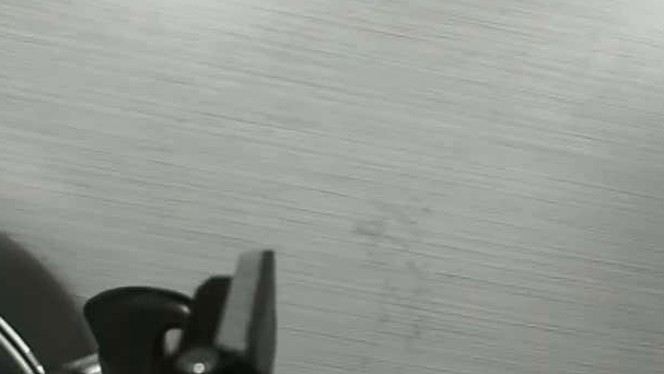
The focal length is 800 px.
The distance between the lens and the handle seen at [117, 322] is 31.1 centimetres.
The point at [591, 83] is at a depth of 41.6 centimetres.
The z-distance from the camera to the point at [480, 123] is 41.5 centimetres.
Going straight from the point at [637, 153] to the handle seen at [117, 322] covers 27.8 centimetres.
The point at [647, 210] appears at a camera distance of 43.0 centimetres.
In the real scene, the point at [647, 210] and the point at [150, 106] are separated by 26.7 centimetres, point to point.
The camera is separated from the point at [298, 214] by 41.6 centimetres.
